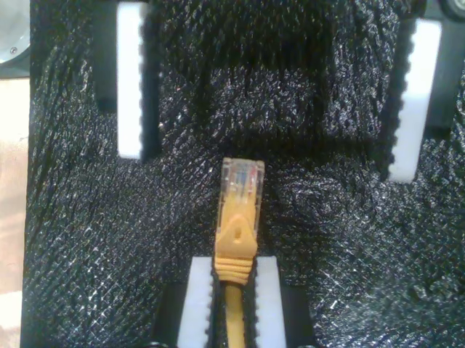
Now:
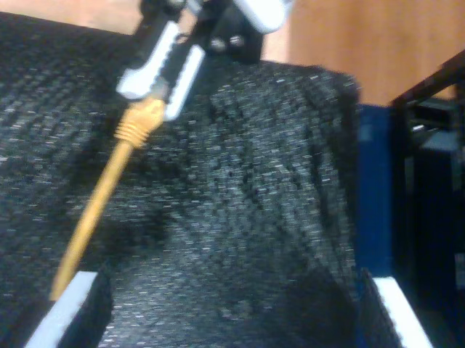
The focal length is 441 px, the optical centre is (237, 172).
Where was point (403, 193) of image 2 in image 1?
out of view
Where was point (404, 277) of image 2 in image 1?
out of view
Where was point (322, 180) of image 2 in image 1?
out of view
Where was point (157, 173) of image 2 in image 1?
[297, 117]
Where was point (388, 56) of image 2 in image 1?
out of view
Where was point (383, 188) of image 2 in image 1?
out of view
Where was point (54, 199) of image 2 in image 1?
[182, 165]
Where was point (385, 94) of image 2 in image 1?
out of view
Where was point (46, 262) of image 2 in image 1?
[183, 238]
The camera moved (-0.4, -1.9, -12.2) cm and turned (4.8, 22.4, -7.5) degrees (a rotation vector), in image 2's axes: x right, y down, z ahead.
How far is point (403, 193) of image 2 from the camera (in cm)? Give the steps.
Same point in image 1: out of view, so can't triangulate
Depth ≈ 63.4 cm
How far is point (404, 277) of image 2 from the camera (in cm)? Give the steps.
Same point in image 1: out of view, so can't triangulate
Depth ≈ 60.3 cm
